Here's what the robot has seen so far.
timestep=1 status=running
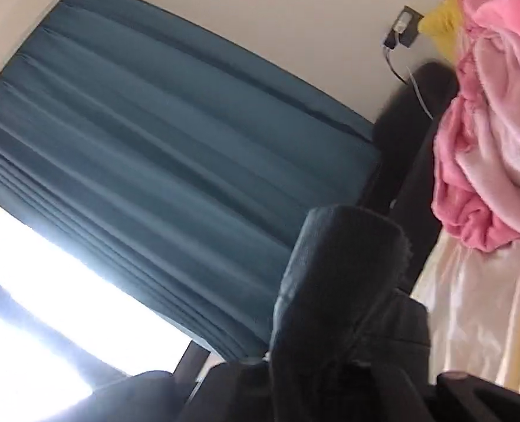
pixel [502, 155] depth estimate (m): 0.48
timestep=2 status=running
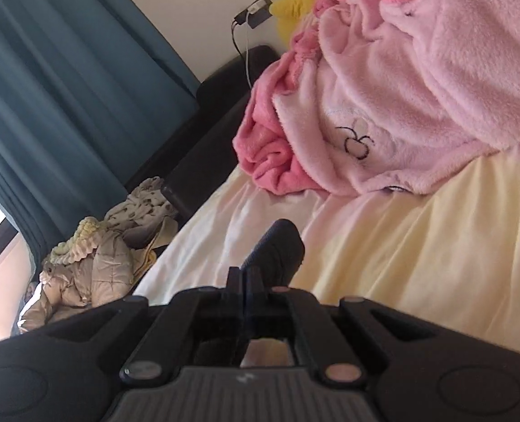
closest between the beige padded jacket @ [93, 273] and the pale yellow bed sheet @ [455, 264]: pale yellow bed sheet
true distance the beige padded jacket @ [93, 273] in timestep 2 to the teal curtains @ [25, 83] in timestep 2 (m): 0.96
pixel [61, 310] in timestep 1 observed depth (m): 1.86
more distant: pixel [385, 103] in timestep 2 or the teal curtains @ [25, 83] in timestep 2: teal curtains @ [25, 83] in timestep 2
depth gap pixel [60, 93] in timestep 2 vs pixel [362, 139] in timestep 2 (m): 0.92
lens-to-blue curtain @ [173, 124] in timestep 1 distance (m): 1.85
